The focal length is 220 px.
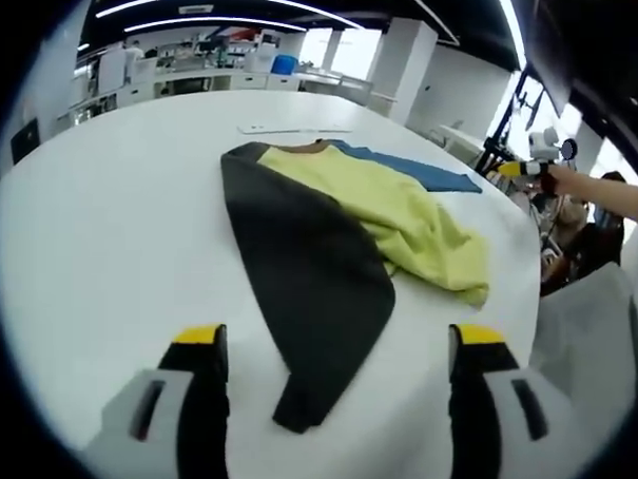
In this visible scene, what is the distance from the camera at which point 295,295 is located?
0.167 m

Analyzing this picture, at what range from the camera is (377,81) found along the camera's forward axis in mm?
3621

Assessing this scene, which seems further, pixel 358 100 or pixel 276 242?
pixel 358 100

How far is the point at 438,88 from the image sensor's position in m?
3.697

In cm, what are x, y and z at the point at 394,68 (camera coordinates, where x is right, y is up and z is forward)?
(141.5, 335.9, 320.2)

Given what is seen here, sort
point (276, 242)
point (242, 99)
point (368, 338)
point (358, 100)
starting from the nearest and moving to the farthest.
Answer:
point (368, 338)
point (276, 242)
point (242, 99)
point (358, 100)

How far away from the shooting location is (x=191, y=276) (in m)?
0.159

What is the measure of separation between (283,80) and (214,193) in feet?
7.896

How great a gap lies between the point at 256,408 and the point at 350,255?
0.142 meters

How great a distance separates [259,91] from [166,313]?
3.238 ft

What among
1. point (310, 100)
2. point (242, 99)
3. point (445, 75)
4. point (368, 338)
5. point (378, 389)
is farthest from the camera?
point (445, 75)

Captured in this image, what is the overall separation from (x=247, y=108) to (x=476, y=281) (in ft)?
2.201

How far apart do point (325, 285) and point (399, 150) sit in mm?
486

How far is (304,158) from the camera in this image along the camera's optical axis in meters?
0.327

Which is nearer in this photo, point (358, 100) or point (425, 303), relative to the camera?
point (425, 303)

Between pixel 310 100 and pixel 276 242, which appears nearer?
pixel 276 242

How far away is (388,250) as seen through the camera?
202 millimetres

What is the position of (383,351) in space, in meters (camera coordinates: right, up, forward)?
(0.047, -0.086, 0.148)

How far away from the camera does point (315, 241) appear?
19.3cm

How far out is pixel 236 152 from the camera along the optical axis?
29.7 cm

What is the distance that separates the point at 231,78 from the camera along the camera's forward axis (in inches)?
64.77

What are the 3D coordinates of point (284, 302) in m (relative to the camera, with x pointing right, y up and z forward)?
(-0.027, -0.047, 0.162)

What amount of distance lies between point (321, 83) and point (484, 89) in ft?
12.089
